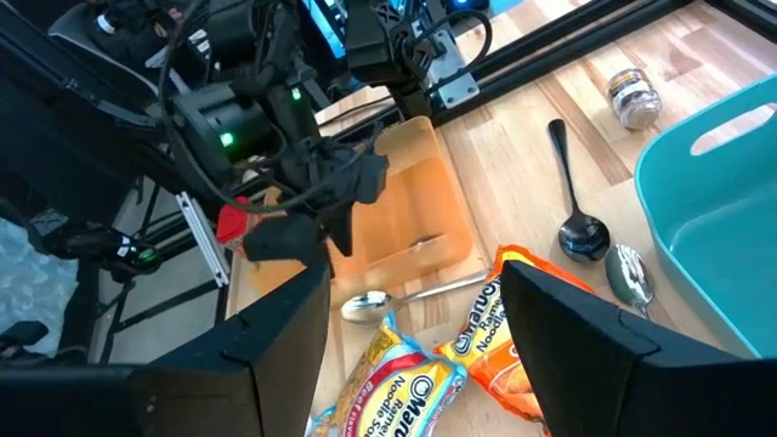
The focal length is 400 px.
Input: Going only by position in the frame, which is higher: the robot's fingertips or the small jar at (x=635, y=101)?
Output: the small jar at (x=635, y=101)
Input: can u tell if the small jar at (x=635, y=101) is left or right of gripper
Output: right
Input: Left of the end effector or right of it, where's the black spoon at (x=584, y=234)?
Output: right
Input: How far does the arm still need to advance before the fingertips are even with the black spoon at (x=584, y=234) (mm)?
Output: 245 millimetres
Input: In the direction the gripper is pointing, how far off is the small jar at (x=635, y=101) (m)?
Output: 0.322 metres
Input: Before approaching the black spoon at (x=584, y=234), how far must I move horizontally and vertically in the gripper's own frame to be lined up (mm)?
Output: 175 millimetres to the right, 92 millimetres down
